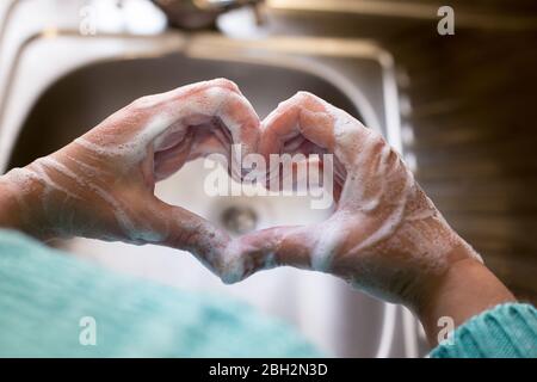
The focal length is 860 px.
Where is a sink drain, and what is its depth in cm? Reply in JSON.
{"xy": [239, 220], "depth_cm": 104.9}
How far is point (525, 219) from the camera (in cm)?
97.1
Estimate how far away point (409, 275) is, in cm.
66.9
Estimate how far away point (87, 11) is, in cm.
104.7
